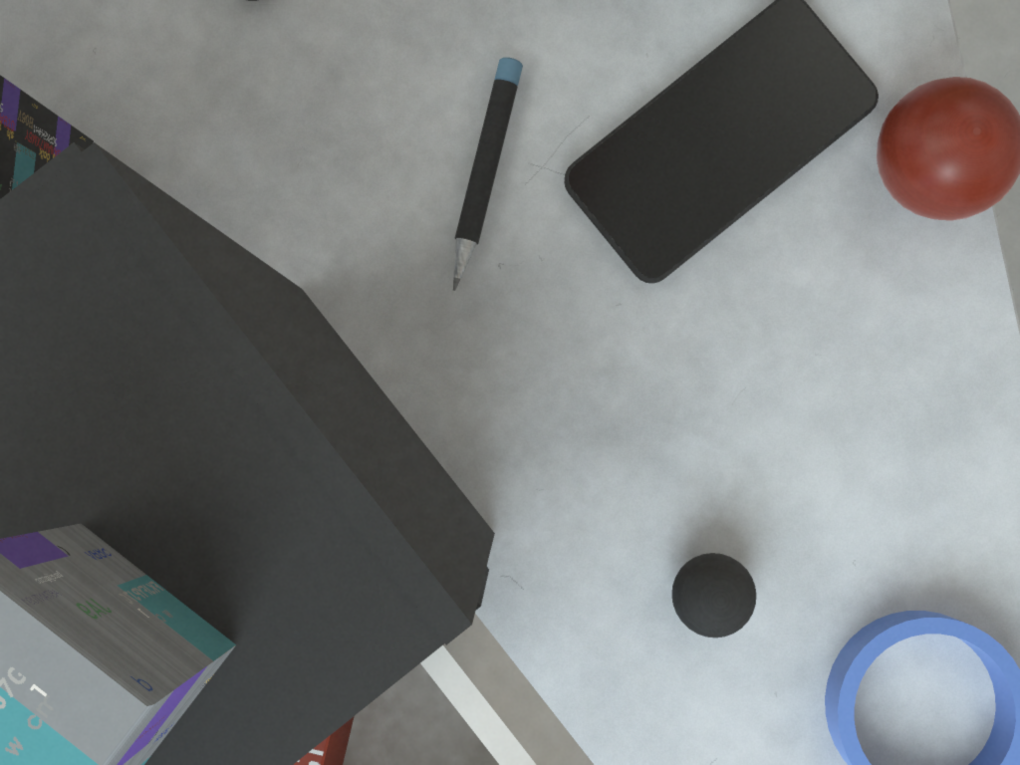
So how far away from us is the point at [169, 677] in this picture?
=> 24.9 cm
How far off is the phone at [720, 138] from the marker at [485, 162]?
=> 11.7 cm
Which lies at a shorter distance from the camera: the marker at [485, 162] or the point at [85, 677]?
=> the point at [85, 677]
